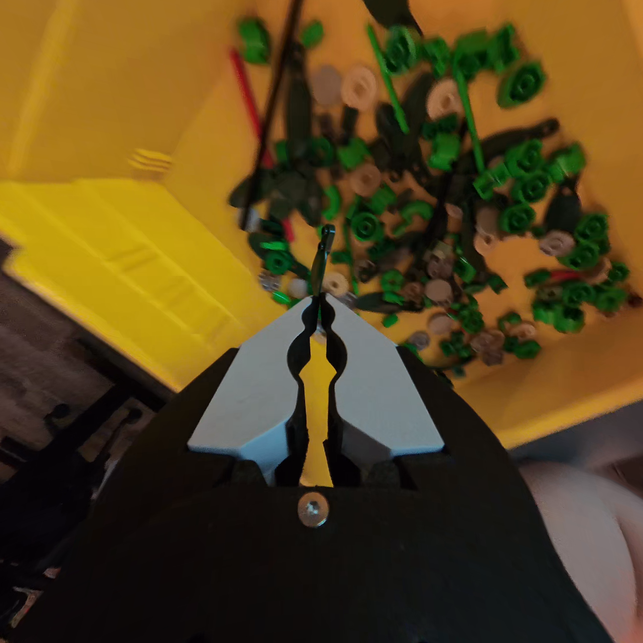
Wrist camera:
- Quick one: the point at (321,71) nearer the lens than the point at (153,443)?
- No.
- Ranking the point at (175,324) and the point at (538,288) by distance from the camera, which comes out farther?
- The point at (538,288).
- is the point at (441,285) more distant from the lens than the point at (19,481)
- No.
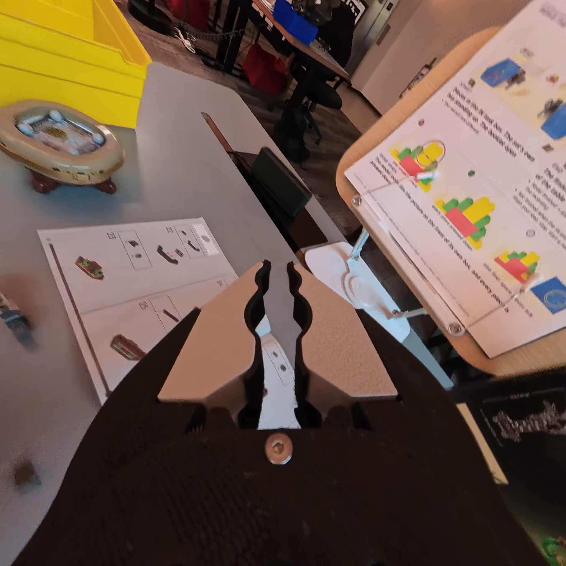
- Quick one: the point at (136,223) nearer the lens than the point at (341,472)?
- No.
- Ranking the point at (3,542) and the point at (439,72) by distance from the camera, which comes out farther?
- The point at (439,72).
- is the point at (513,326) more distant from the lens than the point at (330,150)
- No.
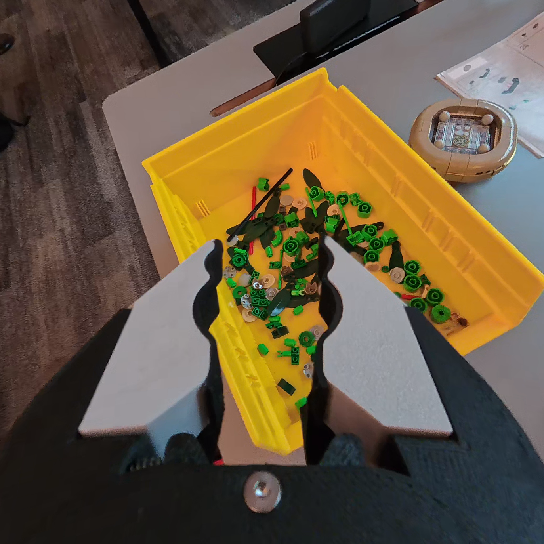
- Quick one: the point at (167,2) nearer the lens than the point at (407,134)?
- No.
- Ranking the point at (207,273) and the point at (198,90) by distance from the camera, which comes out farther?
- The point at (198,90).
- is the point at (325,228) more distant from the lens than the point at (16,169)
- No.
